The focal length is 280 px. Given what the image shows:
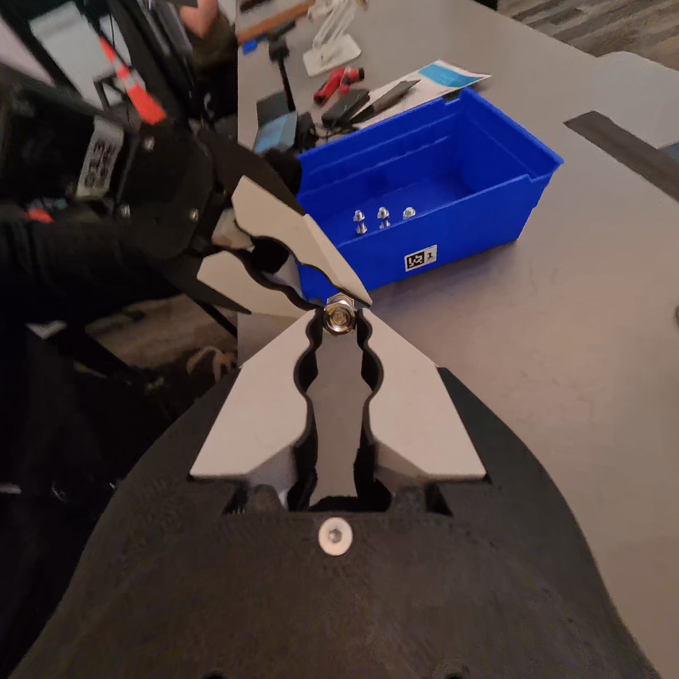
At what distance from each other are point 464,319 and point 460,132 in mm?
294

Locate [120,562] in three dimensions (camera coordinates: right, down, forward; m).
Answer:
(-0.038, 0.038, 0.049)

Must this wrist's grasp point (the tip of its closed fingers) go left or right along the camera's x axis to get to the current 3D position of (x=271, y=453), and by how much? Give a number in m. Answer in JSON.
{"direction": "left", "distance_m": 0.017}

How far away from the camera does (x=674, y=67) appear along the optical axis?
1471 millimetres

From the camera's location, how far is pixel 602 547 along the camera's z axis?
8.50 inches

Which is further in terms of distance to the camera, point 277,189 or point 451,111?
point 451,111

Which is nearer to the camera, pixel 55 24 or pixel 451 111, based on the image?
pixel 451 111

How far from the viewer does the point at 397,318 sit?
360mm

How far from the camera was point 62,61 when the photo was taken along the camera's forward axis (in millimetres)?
2833

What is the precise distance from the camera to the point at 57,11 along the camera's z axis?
8.388ft

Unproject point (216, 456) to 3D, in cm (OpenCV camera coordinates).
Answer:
(-2.9, 2.7, 6.6)

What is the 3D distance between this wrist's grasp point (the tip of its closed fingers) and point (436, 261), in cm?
26.2

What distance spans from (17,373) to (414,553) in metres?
0.337

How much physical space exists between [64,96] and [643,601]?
427mm

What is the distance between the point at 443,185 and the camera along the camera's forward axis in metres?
0.456

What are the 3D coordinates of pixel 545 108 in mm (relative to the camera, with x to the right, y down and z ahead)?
(357, -399, 492)

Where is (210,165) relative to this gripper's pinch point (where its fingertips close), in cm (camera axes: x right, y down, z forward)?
(-7.1, -8.1, 0.4)

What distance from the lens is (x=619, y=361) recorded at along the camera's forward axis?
0.274 metres

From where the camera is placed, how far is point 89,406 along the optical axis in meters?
0.278

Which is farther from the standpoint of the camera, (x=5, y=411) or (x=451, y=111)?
(x=451, y=111)

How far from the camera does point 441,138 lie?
1.402ft

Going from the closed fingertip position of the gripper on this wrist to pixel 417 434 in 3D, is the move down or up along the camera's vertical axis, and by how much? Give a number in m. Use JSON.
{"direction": "down", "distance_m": 0.039}

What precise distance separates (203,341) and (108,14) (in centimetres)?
317.2

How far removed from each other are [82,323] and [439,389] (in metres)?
0.445

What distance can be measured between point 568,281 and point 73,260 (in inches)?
21.03

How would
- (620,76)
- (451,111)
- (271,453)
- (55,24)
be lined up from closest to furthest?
1. (271,453)
2. (451,111)
3. (620,76)
4. (55,24)

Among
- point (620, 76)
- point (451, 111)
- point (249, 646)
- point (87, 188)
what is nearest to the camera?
point (249, 646)
